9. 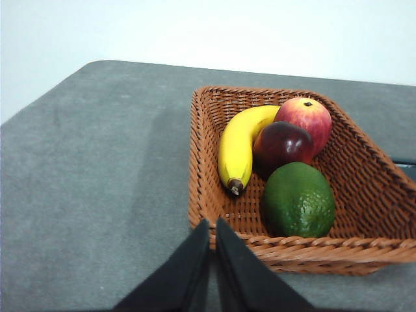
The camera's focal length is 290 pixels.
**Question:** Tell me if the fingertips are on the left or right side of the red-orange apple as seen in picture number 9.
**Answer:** left

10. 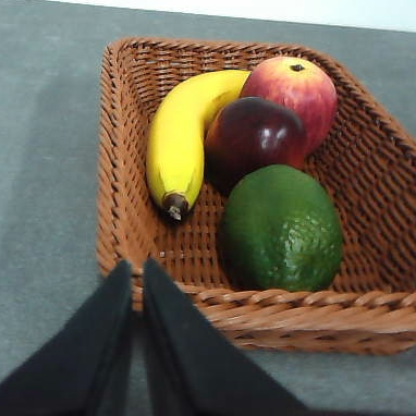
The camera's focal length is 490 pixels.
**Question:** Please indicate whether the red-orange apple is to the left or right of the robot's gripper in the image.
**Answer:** right

